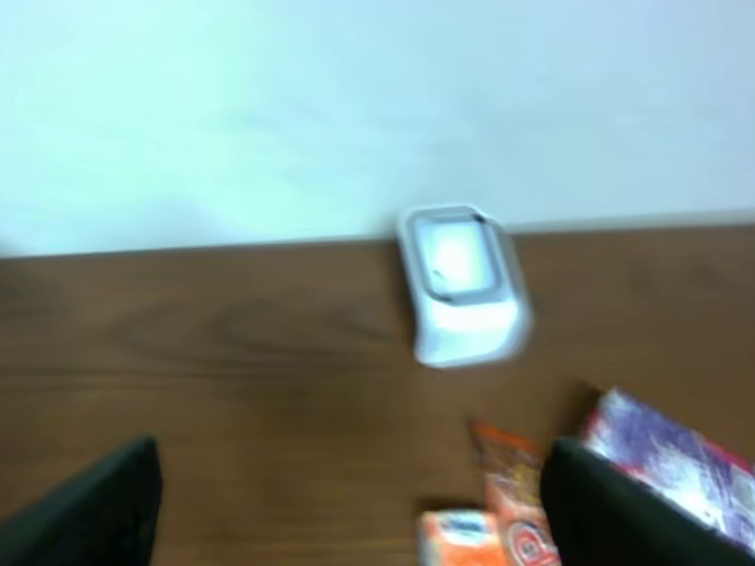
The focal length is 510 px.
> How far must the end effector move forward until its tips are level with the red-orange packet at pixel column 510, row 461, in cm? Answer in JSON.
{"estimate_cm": 23.3}
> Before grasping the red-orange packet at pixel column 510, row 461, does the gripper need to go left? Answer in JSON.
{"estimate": false}
